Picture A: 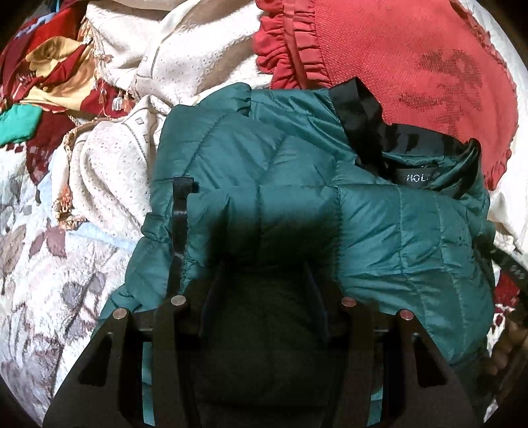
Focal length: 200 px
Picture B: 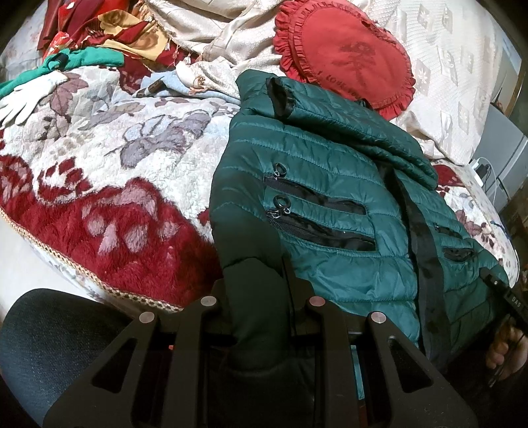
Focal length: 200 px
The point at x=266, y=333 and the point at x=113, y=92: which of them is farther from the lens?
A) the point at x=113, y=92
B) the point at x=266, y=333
A
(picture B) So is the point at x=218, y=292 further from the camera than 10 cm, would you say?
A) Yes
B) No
B
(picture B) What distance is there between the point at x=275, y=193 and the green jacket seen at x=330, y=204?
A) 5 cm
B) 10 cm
A
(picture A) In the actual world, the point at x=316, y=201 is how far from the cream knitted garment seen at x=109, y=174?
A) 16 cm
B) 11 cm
A
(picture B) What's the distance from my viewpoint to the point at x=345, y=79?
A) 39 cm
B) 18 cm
A
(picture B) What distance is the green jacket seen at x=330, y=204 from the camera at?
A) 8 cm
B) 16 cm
B
